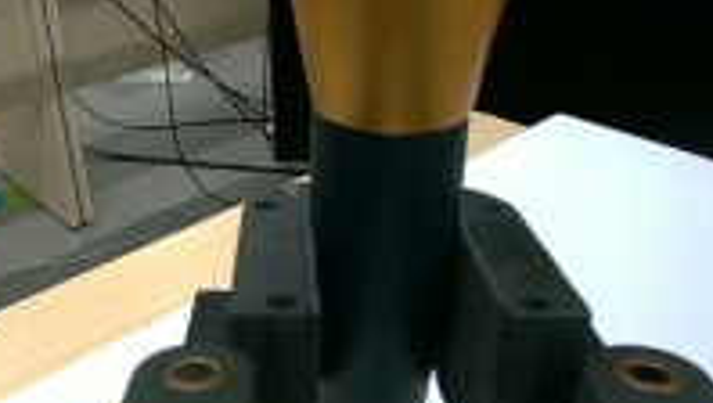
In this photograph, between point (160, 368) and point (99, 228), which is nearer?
point (160, 368)

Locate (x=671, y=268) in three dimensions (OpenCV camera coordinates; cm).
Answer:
(18.3, 3.9, 46.7)

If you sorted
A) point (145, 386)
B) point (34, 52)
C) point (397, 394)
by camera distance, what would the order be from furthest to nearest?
point (34, 52)
point (397, 394)
point (145, 386)

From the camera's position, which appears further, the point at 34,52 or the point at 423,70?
the point at 34,52

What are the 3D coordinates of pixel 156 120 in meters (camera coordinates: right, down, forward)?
(-0.598, -0.241, 2.299)

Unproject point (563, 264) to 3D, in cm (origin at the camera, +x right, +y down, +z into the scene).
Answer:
(12.1, 3.7, 46.9)

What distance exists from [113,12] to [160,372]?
1683 millimetres

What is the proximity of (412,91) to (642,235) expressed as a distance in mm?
465

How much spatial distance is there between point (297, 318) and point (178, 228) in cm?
175.9

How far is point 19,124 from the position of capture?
5.802 ft

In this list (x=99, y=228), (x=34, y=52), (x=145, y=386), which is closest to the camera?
(x=145, y=386)

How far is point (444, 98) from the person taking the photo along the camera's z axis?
7.0 cm

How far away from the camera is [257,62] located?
2.07 m

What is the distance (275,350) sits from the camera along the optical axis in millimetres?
74

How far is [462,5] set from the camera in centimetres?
6.5

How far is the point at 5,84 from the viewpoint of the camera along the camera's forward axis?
5.022ft

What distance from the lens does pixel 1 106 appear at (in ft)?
5.07

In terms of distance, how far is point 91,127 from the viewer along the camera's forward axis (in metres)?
2.24

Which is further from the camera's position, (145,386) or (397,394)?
(397,394)

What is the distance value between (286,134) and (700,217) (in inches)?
47.73

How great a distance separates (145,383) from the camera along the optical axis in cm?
6.7
